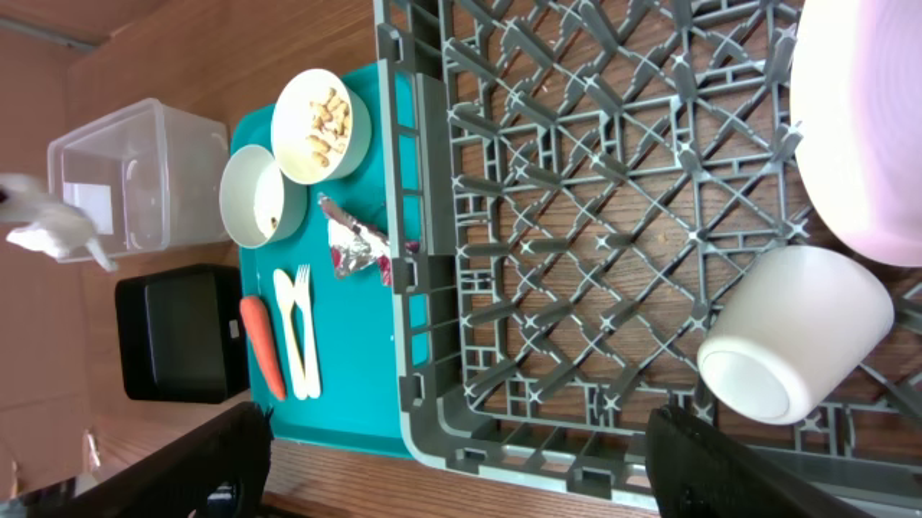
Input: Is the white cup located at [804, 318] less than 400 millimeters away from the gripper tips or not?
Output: Yep
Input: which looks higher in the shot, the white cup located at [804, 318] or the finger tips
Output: The white cup located at [804, 318]
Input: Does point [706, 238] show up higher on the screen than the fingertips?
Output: Yep
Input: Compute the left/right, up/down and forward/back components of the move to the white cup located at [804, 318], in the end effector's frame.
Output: Right: 177 millimeters, down: 56 millimeters and forward: 132 millimeters
